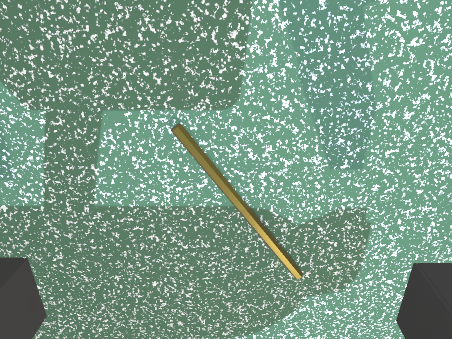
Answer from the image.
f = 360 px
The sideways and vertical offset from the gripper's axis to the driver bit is 3 millimetres right and 11 millimetres up.
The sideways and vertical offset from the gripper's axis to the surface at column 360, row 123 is 44 millimetres right and 36 millimetres up.
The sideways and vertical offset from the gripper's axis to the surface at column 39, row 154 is 61 millimetres left and 26 millimetres up.
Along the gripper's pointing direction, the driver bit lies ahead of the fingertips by 37 millimetres.
